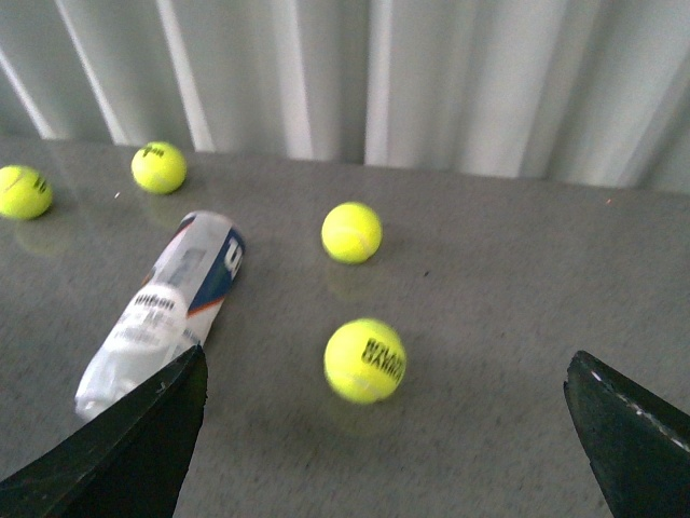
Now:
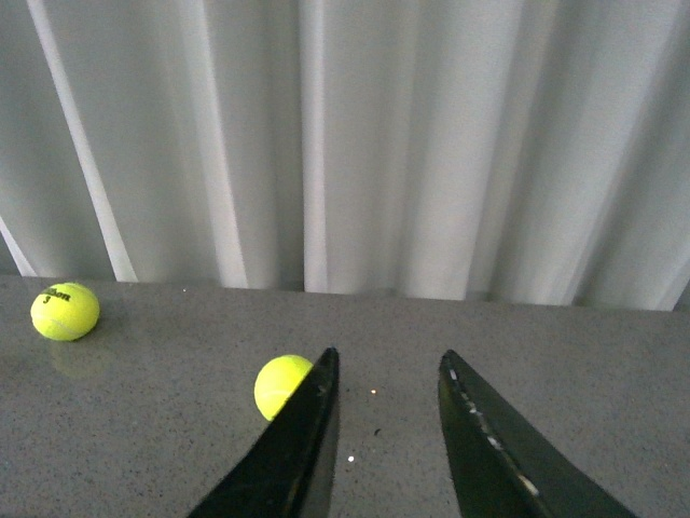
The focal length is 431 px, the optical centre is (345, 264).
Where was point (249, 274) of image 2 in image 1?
[314, 146]
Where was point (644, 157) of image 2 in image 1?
out of view
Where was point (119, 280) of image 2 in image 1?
[197, 150]
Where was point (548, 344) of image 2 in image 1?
[596, 218]
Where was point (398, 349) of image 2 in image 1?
[450, 214]
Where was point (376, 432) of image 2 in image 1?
[426, 274]
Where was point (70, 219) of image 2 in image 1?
[155, 91]
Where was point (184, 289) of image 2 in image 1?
[256, 159]
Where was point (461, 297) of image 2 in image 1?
[515, 174]
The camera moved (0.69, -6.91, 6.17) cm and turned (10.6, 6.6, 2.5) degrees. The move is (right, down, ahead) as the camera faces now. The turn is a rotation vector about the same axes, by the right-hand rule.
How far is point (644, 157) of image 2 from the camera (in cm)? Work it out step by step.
Same point in image 1: out of view, so can't triangulate
Depth ≈ 53.2 cm
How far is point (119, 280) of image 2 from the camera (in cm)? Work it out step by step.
Same point in image 1: (197, 150)
Lens distortion: small
With the camera's turn undone = (197, 150) rotated by (-10.6, -6.6, -2.5) degrees = (141, 237)
Shift in y = 237 - 280 = -43 px
Pixels from centre = 237 - 264 = -27 px
Depth = (focal length · move down - pixels from centre · move ahead) / shift = (431 · (-6.91) - (-27) · 6.17) / (-43) = (-2978.21 - (-166.59)) / (-43) = -2811.62 / (-43) = 65.4 cm
